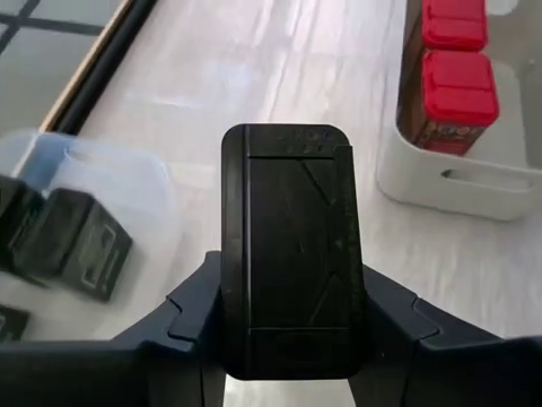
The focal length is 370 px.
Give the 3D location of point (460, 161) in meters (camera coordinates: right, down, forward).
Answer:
(0.123, -0.028, 0.248)

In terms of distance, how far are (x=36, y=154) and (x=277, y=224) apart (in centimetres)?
27.7

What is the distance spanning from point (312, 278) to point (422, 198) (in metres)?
0.258

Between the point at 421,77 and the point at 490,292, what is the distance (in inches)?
6.67

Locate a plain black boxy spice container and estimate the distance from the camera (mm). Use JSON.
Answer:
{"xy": [291, 249], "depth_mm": 76}

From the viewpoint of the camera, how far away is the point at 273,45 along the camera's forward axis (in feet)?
1.342

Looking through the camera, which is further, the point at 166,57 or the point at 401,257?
the point at 166,57

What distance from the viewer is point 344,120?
36.1 cm

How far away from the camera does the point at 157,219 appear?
1.034 ft

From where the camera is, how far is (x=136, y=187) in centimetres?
33.0

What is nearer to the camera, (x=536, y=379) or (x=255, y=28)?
(x=536, y=379)

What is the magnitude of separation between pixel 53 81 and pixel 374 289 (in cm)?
187.6

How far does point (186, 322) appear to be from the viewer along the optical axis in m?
0.063

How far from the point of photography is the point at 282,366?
70 mm

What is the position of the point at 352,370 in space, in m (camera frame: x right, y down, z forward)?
(0.016, 0.033, 0.072)

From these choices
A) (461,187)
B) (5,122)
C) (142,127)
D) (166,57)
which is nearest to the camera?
(461,187)

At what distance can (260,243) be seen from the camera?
0.076 m

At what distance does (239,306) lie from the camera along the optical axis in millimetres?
73
